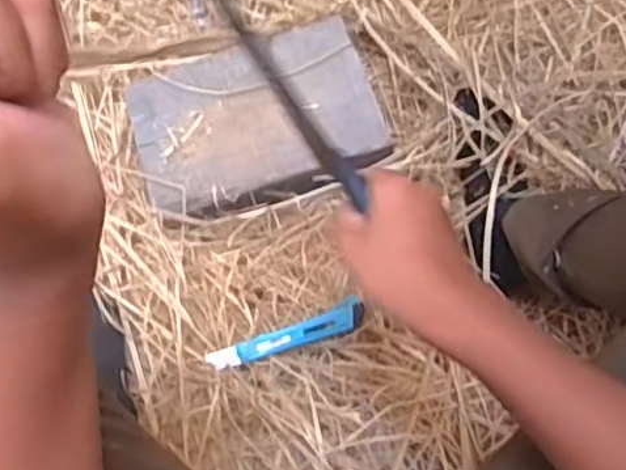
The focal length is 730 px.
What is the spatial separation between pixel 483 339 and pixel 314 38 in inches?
20.57

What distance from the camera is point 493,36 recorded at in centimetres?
91.8

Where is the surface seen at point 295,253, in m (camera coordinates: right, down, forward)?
(-0.020, 0.020, 0.812)

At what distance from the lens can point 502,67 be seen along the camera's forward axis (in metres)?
0.898

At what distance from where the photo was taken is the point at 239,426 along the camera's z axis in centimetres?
75.4

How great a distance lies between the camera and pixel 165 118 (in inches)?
33.00

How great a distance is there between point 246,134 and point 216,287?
17.6cm

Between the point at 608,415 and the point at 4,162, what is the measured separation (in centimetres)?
32.9

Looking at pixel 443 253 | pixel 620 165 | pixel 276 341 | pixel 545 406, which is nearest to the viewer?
pixel 545 406

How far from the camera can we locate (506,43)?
3.001 feet

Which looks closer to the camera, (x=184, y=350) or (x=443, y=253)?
(x=443, y=253)

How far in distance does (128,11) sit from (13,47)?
759mm

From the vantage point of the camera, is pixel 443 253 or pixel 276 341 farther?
pixel 276 341

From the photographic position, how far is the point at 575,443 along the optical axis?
1.294 feet

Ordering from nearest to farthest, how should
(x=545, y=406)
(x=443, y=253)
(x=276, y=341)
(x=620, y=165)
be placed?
(x=545, y=406) → (x=443, y=253) → (x=276, y=341) → (x=620, y=165)

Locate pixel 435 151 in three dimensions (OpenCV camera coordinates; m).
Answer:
(0.146, -0.100, 0.868)

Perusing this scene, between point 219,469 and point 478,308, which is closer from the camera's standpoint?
point 478,308

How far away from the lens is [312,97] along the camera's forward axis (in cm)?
83.2

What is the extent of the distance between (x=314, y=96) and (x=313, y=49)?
56 millimetres

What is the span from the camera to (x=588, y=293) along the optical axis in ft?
2.182

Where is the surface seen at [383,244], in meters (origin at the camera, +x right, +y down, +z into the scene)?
(0.044, 0.006, 0.461)

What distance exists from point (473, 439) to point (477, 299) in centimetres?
33.9

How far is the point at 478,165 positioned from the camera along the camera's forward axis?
83.5 cm
